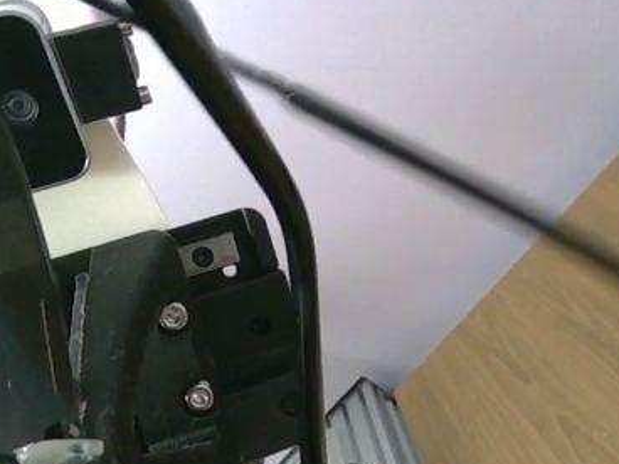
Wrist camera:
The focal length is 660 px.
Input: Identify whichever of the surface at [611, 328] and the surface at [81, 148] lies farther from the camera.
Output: the surface at [611, 328]
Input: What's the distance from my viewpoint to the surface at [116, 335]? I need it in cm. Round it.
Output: 12 cm
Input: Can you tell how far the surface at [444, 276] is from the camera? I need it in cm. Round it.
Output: 77 cm
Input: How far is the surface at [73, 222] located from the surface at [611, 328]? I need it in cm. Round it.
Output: 49 cm
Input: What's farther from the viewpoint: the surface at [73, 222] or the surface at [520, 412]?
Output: the surface at [520, 412]
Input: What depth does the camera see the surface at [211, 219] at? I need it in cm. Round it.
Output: 19 cm
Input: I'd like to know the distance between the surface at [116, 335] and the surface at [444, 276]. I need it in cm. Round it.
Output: 68 cm
